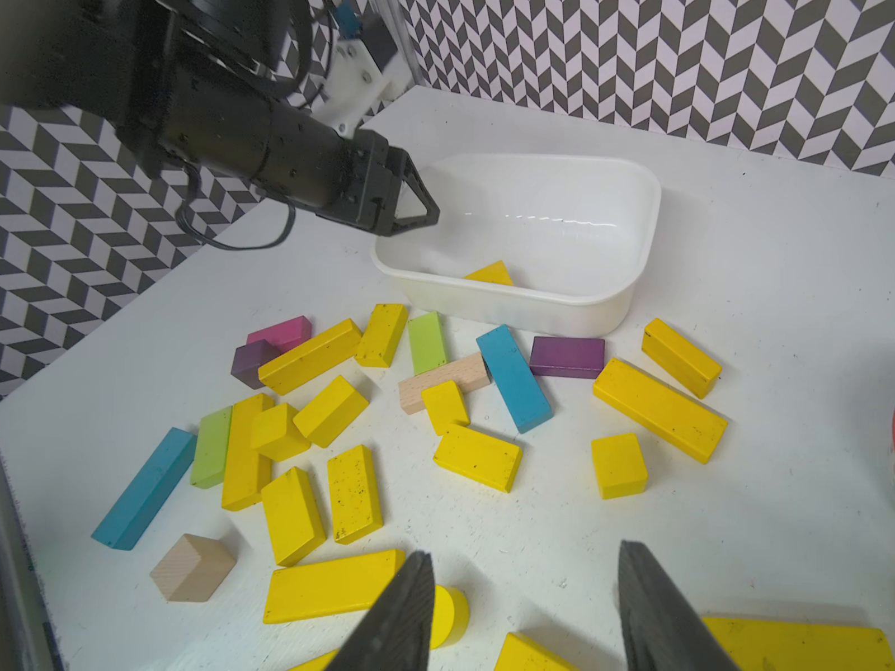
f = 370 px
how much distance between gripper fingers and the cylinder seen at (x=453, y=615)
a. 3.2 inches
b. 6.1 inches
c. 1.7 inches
b. 6.1 inches

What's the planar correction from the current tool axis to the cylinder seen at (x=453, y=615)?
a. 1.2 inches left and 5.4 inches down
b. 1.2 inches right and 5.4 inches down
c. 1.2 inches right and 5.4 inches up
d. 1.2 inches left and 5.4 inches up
a. 1.2 inches left and 5.4 inches down

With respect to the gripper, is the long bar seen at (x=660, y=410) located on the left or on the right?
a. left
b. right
b. right

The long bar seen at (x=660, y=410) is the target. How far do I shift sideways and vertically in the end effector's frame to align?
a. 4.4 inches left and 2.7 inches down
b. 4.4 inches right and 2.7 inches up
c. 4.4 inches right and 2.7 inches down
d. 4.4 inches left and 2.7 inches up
c. 4.4 inches right and 2.7 inches down

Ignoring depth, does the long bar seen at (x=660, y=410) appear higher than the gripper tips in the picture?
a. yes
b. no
a. yes

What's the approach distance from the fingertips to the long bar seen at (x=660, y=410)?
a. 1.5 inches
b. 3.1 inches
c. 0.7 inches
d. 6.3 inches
d. 6.3 inches

